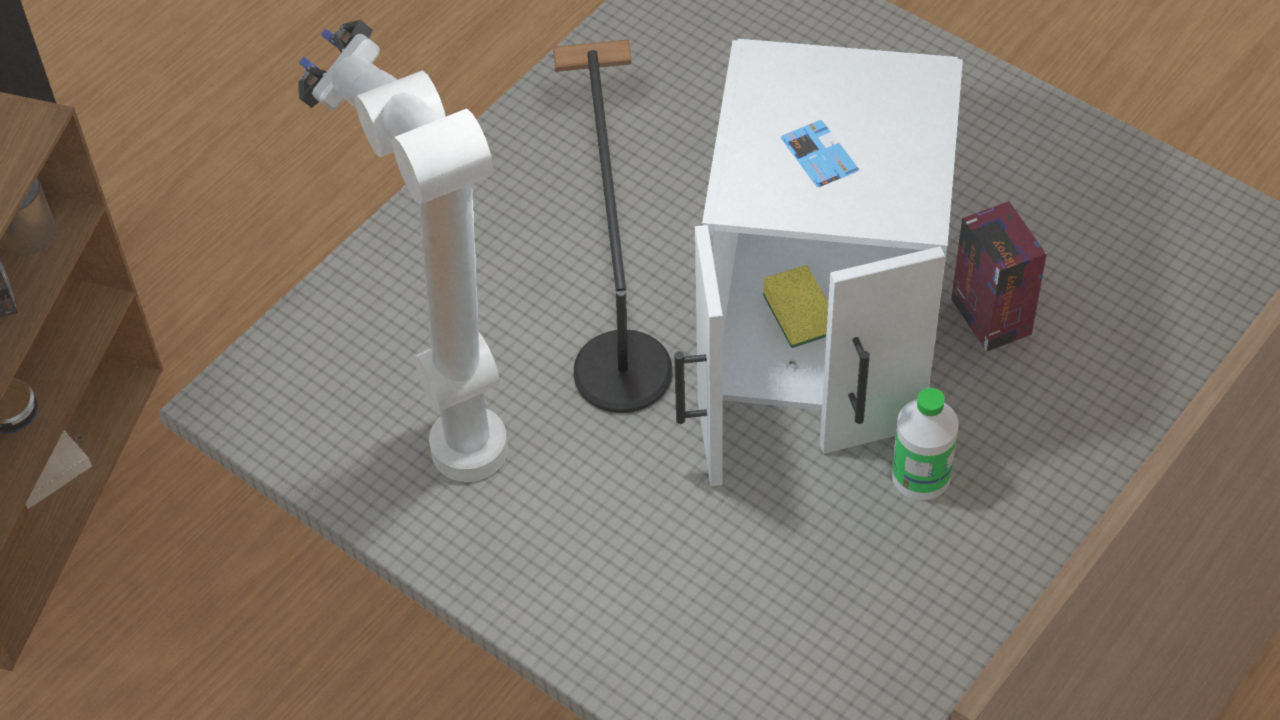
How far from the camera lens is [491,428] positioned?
8.692 ft

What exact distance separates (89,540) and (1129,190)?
1741mm

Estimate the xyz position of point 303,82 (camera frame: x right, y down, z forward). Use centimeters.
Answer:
(-37.5, -31.0, 251.5)

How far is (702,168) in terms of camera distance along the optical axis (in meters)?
2.924

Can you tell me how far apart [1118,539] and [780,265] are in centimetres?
90.6

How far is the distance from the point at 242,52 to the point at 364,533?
184.4 centimetres

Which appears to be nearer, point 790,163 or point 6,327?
point 790,163

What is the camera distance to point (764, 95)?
8.367ft

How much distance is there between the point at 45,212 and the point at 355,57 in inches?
42.47

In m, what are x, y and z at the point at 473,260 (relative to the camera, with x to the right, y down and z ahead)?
(-0.171, -0.102, 2.313)

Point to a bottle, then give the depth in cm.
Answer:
(924,446), 252.7 cm

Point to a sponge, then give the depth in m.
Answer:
(797,305), 2.730 m

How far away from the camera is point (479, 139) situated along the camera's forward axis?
2.134 m

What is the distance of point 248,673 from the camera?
11.312ft

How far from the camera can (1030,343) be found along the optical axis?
8.999ft

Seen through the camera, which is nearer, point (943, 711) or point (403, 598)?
point (943, 711)

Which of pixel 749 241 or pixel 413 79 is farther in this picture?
pixel 749 241

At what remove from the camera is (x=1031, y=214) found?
112.71 inches

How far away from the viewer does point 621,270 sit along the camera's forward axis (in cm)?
250.7
